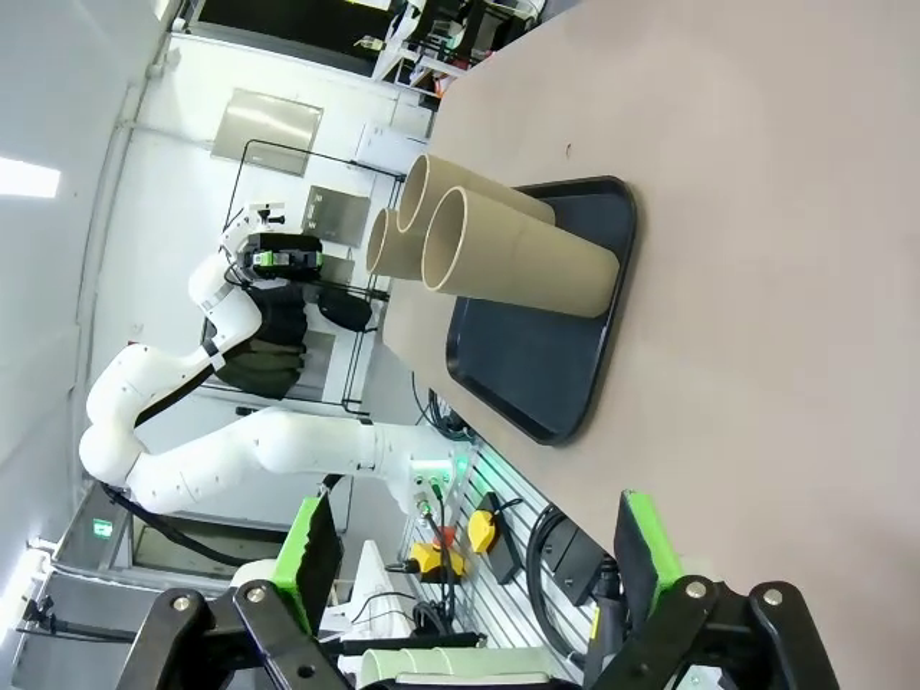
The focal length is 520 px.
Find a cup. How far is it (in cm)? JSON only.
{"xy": [486, 250], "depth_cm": 37.7}
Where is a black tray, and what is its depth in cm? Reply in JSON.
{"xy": [528, 362], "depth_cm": 56.0}
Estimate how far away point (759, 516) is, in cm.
27.7
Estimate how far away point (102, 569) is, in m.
2.983
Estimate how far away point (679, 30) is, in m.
0.397
